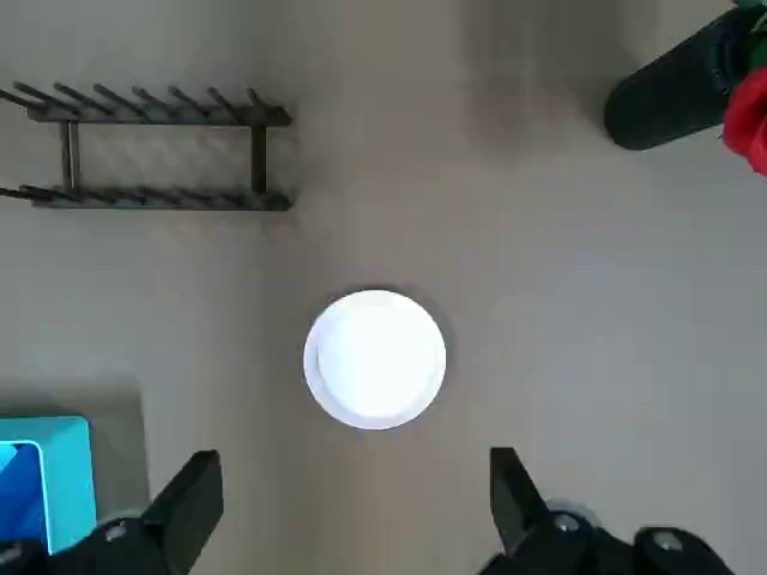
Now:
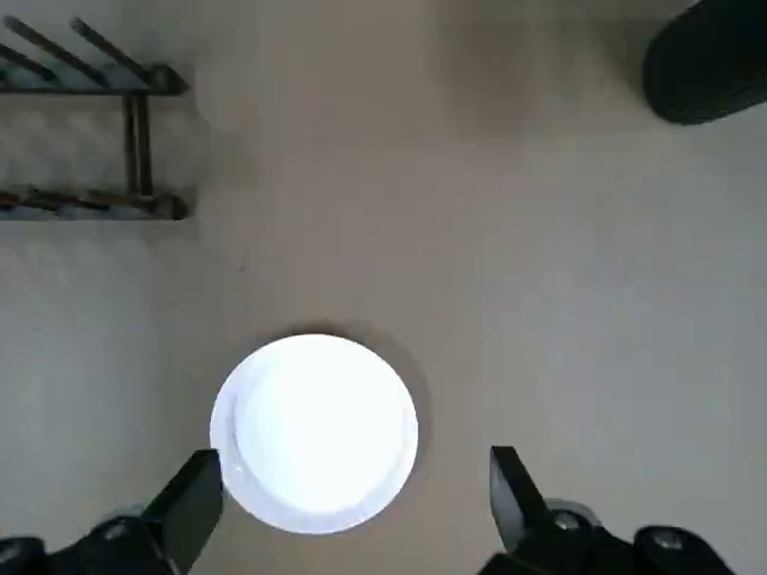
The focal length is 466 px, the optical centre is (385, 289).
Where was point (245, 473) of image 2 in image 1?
[323, 386]
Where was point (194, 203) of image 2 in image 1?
[295, 199]
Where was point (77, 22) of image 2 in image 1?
[250, 91]
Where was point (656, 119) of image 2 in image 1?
[614, 146]
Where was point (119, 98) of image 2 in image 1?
[248, 129]
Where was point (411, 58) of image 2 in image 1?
[445, 102]
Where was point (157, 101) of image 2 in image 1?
[272, 130]
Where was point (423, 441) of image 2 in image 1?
[449, 368]
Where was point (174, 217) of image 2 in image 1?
[283, 209]
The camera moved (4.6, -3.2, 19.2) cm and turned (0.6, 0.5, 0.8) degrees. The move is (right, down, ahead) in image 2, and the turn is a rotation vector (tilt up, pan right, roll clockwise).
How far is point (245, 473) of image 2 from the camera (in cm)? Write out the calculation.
Same point in image 1: (323, 386)
Lens distortion: small
Without the rotation = (323, 386) rotated by (-0.6, -0.5, -0.8) degrees = (320, 392)
Parallax in y = 392 − 473 = -81 px
Pixels from centre = 392 − 289 = 103 px
Depth = (focal length × move down − pixels from centre × move ahead) ÷ parallax = (466 × (-3.2) − 103 × 19.2) ÷ (-81) = (-1491.2 − 1977.6) ÷ (-81) = -3468.8 ÷ (-81) = 42.8 cm
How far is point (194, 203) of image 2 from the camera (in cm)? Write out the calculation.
Same point in image 1: (295, 199)
Lens distortion: small
Without the rotation = (295, 199) rotated by (-0.6, -0.5, -0.8) degrees = (290, 205)
Parallax in x = 290 − 194 = 96 px
Pixels from centre = 290 − 385 = -95 px
Depth = (focal length × move right − pixels from centre × move ahead) ÷ parallax = (466 × 4.6 − (-95) × 19.2) ÷ 96 = (2143.6 − (-1824)) ÷ 96 = 3967.6 ÷ 96 = 41.3 cm
